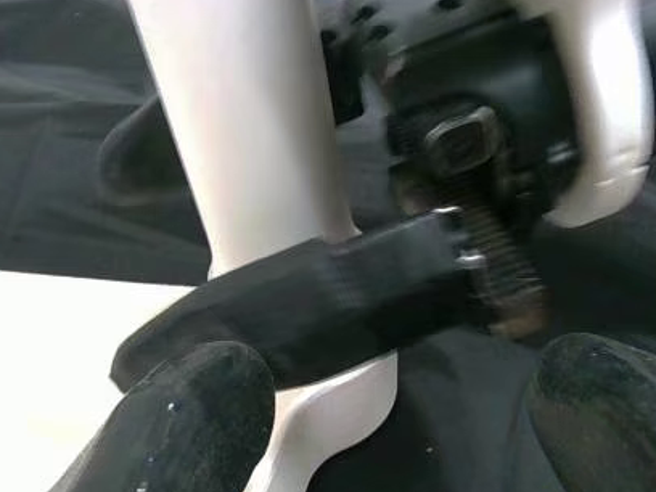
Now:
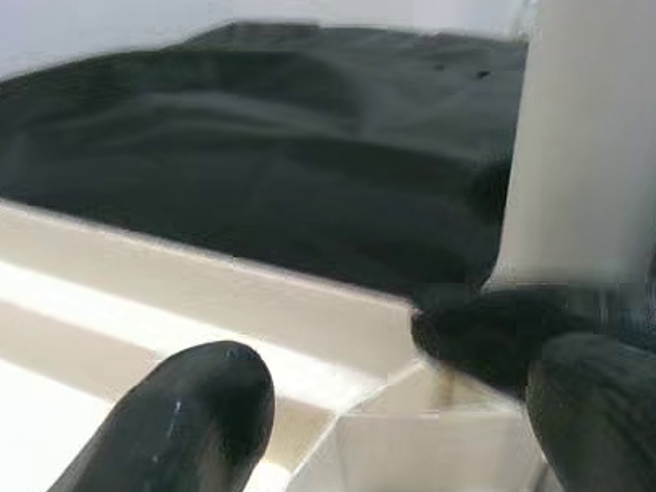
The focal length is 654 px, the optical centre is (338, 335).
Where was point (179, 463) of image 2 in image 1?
on the gripper
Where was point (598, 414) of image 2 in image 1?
on the gripper
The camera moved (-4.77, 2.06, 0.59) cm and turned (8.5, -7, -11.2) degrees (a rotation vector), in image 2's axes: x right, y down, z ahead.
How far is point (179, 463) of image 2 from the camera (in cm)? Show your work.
Same point in image 1: it moves with the camera, so can't triangulate
Estimated depth ~ 6.5 cm
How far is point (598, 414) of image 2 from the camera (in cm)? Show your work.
Same point in image 1: it moves with the camera, so can't triangulate
Estimated depth ~ 7.6 cm
